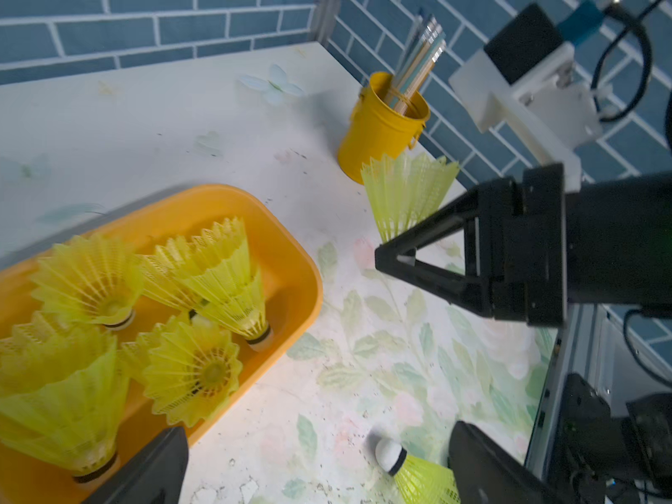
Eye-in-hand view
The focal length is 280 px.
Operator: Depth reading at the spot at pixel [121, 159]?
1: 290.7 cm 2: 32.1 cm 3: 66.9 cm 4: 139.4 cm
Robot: 2
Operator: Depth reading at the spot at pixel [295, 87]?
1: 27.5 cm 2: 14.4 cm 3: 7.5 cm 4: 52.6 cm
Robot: 4
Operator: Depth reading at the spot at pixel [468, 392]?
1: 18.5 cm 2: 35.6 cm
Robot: 2
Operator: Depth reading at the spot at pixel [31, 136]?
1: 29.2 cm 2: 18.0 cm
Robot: 1
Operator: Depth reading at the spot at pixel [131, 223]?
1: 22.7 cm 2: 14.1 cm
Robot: 1
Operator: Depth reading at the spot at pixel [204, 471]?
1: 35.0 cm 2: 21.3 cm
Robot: 2
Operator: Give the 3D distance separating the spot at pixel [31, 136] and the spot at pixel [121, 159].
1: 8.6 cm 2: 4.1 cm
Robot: 1
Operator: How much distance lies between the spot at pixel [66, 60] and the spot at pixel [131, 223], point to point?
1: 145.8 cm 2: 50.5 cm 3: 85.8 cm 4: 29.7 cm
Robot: 4
